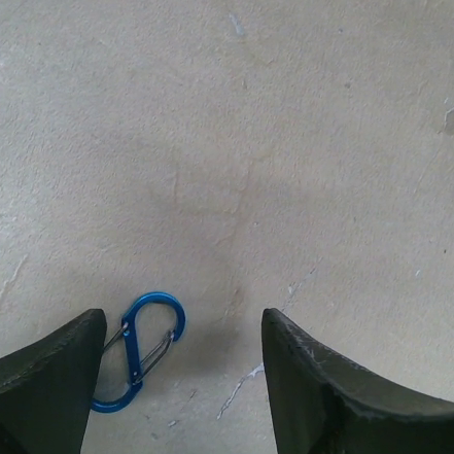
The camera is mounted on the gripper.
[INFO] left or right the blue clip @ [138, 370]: Left
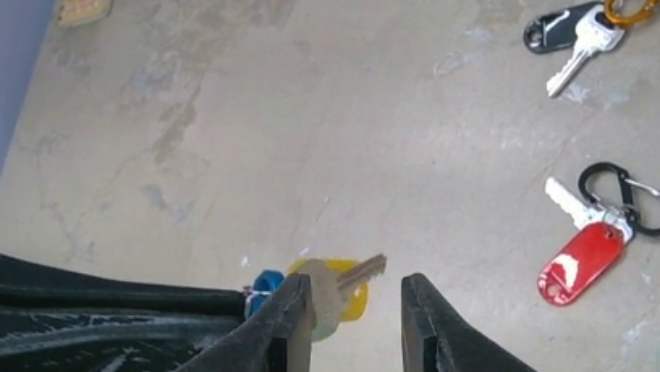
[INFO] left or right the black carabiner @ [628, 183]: Right
